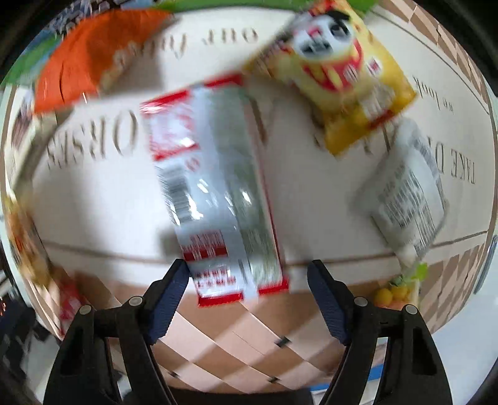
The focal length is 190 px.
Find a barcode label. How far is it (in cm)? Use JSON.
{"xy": [175, 189], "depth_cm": 11.1}
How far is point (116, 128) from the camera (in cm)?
11.5
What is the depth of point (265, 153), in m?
0.123
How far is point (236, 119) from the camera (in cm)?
10.5
